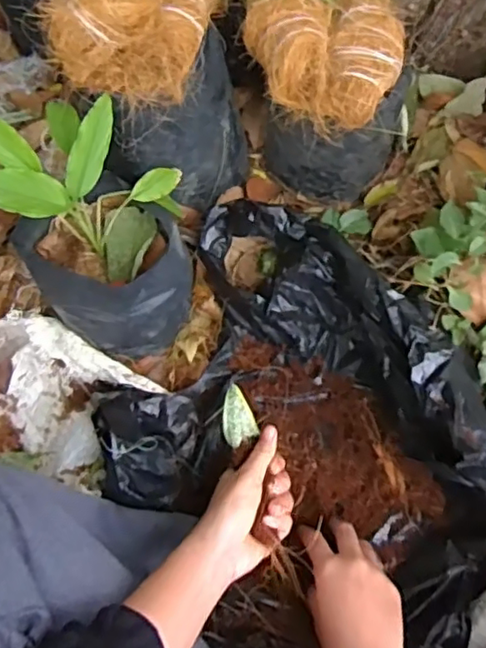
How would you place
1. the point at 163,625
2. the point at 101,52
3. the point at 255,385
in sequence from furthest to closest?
the point at 255,385, the point at 101,52, the point at 163,625

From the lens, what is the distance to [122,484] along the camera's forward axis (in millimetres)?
624

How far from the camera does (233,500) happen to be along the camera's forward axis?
0.56 m

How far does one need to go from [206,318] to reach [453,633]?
38.3 cm

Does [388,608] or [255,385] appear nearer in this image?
[388,608]

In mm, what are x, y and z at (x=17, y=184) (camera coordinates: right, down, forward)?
(-212, -135, 569)

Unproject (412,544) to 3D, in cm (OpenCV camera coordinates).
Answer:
(16.4, 20.4, 64.4)

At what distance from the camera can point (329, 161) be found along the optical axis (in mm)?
705

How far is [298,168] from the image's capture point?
739 mm

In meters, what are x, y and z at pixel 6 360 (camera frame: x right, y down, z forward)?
(-0.267, 0.034, 0.718)

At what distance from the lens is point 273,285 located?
707 millimetres

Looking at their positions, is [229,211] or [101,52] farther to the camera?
[229,211]

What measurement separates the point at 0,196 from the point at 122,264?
0.514 ft

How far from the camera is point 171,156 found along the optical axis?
674 millimetres

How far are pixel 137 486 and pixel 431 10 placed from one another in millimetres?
680

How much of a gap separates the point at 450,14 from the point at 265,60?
0.33m

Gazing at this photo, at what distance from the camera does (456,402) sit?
0.58 m

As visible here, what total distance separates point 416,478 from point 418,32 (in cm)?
56.0

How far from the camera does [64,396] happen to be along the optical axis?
0.71 meters

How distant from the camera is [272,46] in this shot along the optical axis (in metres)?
0.58

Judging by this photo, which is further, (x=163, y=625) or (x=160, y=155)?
(x=160, y=155)

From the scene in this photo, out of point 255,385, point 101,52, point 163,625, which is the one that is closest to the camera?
point 163,625

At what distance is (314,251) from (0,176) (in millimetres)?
331
